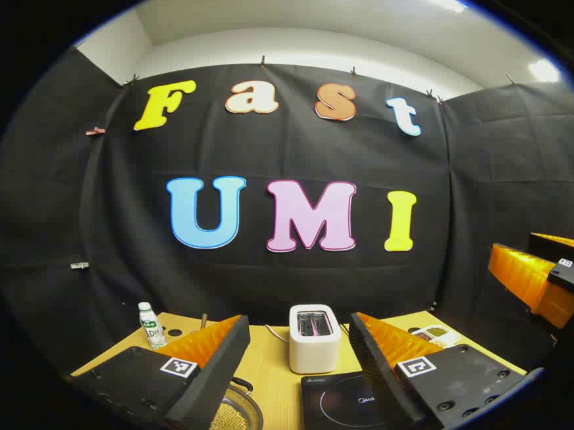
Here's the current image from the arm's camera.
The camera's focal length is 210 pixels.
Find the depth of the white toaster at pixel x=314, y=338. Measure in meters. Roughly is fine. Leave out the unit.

0.39

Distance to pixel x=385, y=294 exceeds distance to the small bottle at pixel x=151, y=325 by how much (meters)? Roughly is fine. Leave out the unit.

0.36

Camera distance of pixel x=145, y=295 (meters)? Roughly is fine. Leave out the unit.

0.73

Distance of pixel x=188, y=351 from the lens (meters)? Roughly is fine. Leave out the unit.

0.08

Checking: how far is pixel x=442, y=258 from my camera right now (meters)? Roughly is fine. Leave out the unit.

0.80

